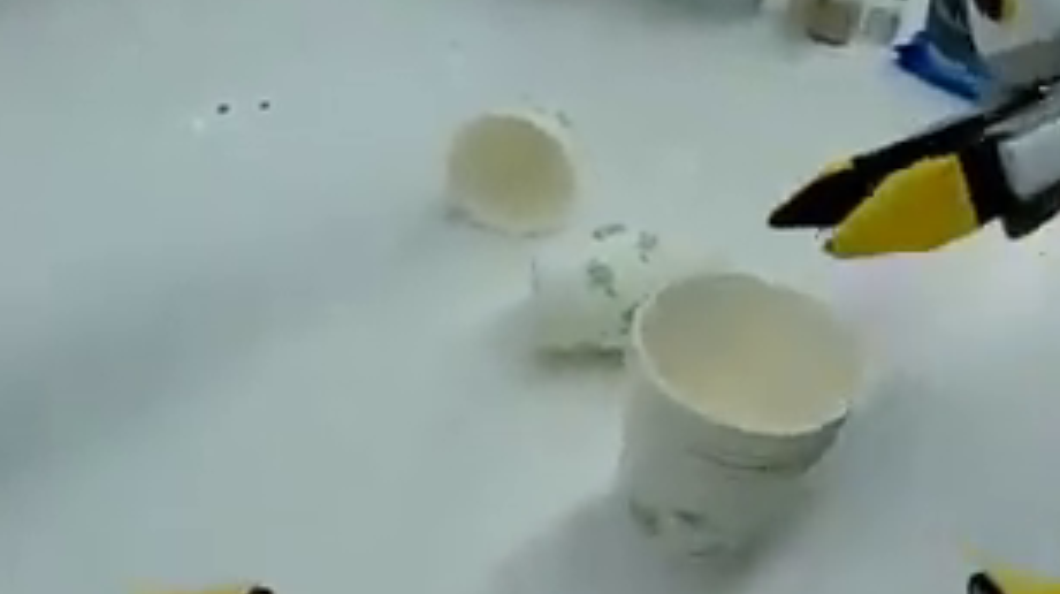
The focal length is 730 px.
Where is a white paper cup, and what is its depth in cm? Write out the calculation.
Position in the image: (747, 371)
Opposite edges: (628, 406), (841, 425)
Span in pixels = √((841 - 628)² + (425 - 406)²) = 214 px
Real span ≈ 6.5 cm
Depth = focal length · real span / span in pixels = 730 · 6.5 / 214 = 22.2 cm
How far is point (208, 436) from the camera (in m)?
0.27
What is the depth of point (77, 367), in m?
0.28
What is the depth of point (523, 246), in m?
0.41
